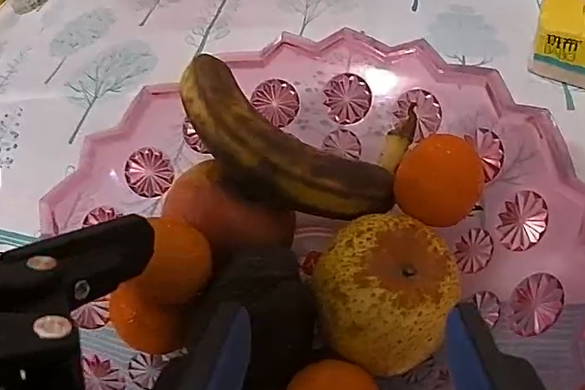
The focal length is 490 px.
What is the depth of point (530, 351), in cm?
17.9
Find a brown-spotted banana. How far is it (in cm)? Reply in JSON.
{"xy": [281, 156], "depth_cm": 21.0}
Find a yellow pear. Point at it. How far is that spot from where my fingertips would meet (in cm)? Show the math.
Where the fingertips would meet: pixel (350, 320), depth ≈ 12.9 cm
Yellow pear: pixel (386, 290), depth ≈ 18.3 cm
Forward = object depth − fingertip depth = 18.3 − 12.9 = 5.4 cm
Right of the fingertips ≈ 1.4 cm
Down from the fingertips ≈ 0.3 cm
Total distance = √(forward² + right² + down²) = √(5.4² + 1.4² + 0.3²) = 5.6 cm
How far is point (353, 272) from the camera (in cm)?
19.0
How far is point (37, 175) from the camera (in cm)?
33.3
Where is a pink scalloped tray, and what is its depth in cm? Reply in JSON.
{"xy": [552, 300], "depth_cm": 18.6}
